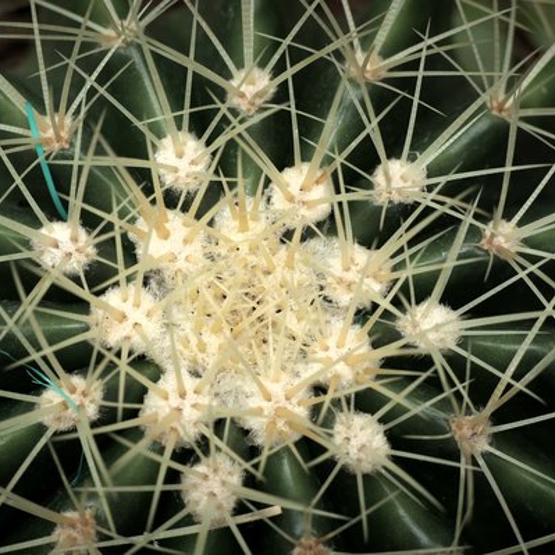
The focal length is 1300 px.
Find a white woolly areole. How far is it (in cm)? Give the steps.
Position in the image: (349, 271)
Opposite edges: (303, 244), (384, 292)
Apparent size = √((384 − 303)² + (292 − 244)²) = 94 px
Actual size ≈ 1.9 cm
Distance from the camera = focal length × actual size / apparent size = 1300 × 1.9 / 94 = 26.3 cm
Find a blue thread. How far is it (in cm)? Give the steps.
Position in the image: (45, 164)
Opposite edges: (27, 103), (63, 219)
Apparent size = √((63 − 27)² + (219 − 103)²) = 121 px
Actual size ≈ 2.5 cm
Distance from the camera = focal length × actual size / apparent size = 1300 × 2.5 / 121 = 26.9 cm
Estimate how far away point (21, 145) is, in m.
0.281
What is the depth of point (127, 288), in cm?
25.8
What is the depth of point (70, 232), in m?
0.262
